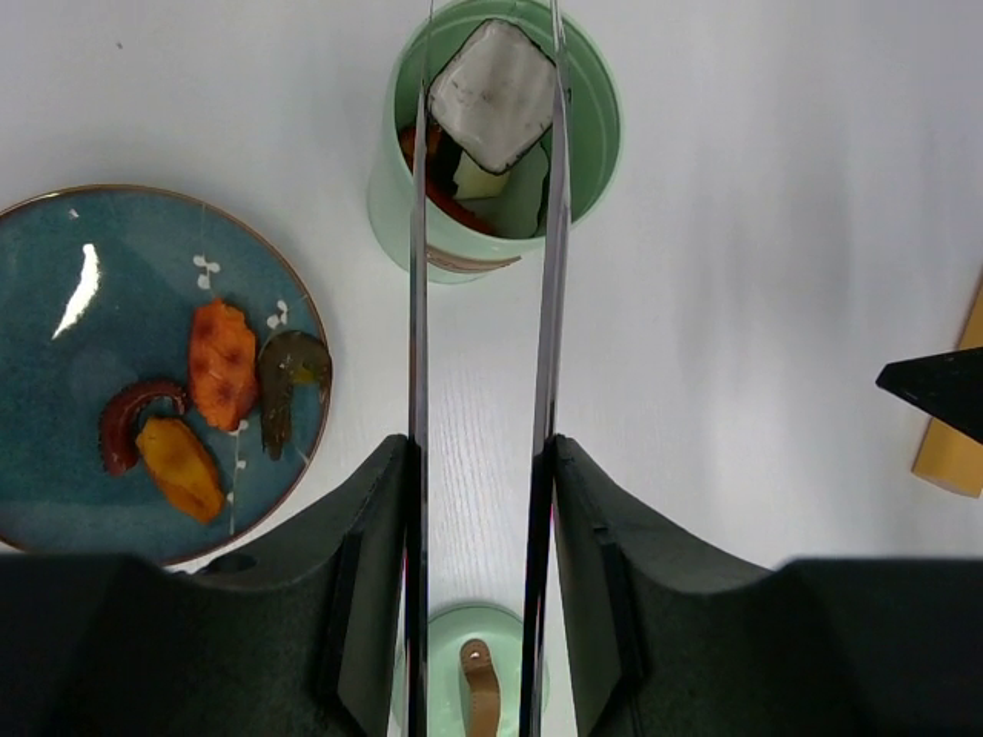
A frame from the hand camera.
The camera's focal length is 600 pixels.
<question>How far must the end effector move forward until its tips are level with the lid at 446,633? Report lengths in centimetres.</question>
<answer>4.3 cm.</answer>
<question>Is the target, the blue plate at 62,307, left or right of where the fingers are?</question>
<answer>Left.</answer>
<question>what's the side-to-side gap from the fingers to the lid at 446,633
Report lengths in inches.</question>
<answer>1.2 in to the left.</answer>
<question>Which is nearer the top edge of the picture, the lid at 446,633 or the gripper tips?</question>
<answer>The gripper tips.</answer>
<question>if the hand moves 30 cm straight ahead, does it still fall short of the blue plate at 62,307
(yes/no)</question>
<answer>No.</answer>
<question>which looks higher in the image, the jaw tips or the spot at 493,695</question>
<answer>The jaw tips.</answer>
